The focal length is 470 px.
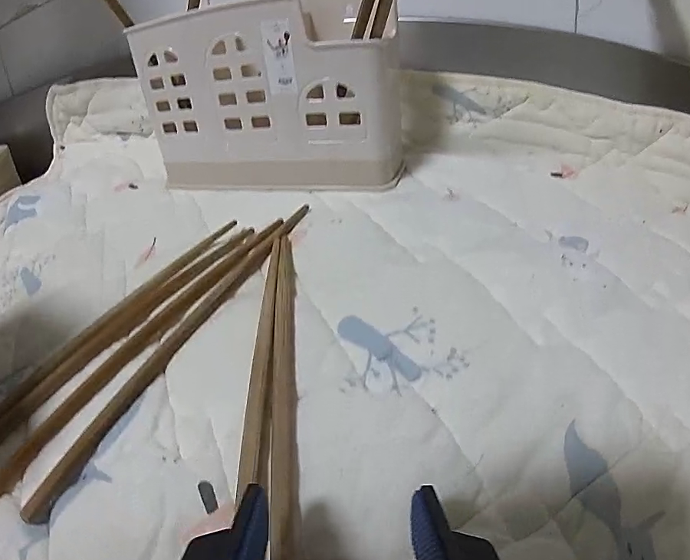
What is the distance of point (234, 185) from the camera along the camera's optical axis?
0.35 metres

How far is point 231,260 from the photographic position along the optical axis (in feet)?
0.84

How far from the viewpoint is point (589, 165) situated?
34.1 cm

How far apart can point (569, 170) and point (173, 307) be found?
1.000ft

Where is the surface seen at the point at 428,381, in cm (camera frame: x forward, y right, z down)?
(17.9, 3.3, 3.9)

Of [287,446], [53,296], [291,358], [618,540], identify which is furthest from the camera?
[53,296]

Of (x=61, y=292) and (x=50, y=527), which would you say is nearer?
(x=50, y=527)

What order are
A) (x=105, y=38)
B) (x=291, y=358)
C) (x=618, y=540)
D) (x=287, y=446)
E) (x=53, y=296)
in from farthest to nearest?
(x=105, y=38) > (x=53, y=296) > (x=291, y=358) > (x=287, y=446) > (x=618, y=540)

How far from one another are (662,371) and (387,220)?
0.582ft

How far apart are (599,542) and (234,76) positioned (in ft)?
1.05

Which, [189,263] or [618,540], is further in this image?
[189,263]

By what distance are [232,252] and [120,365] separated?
0.301 ft

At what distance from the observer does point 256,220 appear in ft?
1.00

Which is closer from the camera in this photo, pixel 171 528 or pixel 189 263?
pixel 171 528

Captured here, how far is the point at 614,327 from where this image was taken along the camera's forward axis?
198mm

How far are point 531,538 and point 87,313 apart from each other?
9.72 inches

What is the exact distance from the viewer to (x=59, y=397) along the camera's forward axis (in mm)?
190

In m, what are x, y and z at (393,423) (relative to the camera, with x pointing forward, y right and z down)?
(0.165, 0.018, 0.051)

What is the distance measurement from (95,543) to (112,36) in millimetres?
510

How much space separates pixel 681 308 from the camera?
20.8cm

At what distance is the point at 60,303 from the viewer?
254 mm

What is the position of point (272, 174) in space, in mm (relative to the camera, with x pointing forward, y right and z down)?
(334, -51, -78)

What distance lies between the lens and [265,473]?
15.2cm
